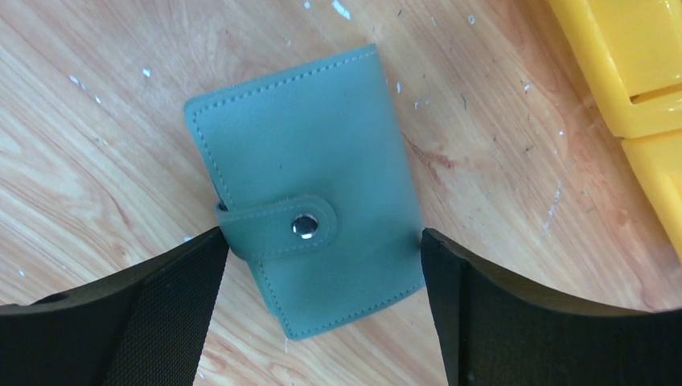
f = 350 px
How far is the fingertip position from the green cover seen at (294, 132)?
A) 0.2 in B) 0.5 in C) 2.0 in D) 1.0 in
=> C)
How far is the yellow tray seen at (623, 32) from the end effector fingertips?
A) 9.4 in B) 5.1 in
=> B)
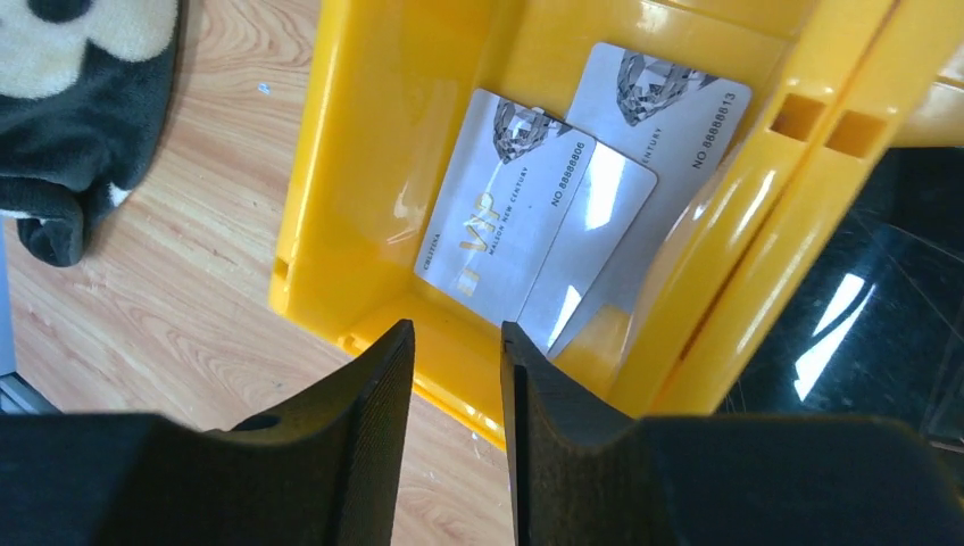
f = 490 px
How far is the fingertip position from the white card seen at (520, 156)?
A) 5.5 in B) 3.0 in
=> B)
